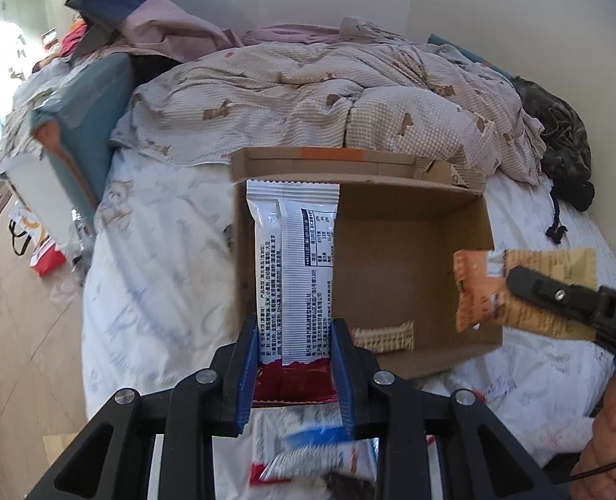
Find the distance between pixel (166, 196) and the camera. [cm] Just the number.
42.8
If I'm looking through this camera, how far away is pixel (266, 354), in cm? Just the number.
10.5
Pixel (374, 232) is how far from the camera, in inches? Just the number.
13.8
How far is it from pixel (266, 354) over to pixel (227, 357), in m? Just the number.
0.019
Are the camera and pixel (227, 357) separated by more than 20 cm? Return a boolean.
False
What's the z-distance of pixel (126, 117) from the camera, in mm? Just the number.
513
